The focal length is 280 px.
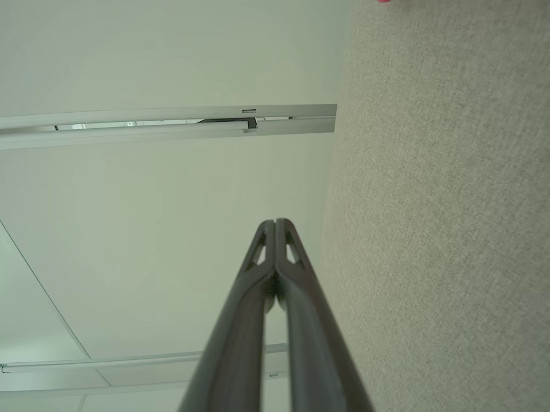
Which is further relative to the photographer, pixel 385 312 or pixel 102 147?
pixel 102 147

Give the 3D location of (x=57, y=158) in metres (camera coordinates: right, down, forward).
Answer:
(-0.554, -0.120, 0.690)

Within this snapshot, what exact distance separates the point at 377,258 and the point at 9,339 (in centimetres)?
138.2

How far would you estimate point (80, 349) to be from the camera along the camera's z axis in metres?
1.06

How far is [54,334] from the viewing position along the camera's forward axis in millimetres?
1000

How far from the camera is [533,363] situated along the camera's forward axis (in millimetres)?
132

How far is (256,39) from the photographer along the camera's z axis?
25.18 inches

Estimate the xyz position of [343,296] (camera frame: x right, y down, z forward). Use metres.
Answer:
(0.089, 0.118, 0.372)

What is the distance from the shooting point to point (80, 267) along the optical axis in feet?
2.83

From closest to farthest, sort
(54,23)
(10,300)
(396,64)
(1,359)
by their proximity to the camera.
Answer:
(396,64) → (54,23) → (10,300) → (1,359)

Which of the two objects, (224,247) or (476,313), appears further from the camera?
(224,247)

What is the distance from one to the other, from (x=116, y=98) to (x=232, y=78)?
0.28 metres

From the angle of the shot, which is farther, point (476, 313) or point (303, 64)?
point (303, 64)

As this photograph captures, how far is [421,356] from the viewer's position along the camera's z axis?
0.21 m

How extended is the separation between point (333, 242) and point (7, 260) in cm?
98.8

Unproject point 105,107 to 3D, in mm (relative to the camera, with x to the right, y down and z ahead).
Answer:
(-409, -239, 663)

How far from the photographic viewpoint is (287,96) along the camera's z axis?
2.353 ft

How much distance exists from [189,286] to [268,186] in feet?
1.52

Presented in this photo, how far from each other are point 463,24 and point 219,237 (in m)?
0.81

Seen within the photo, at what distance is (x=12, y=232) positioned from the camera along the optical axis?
76.9 cm

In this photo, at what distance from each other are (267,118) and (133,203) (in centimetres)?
44.2

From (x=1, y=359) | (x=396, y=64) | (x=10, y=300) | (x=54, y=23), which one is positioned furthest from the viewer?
(x=1, y=359)

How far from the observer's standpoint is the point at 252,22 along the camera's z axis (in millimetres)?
620
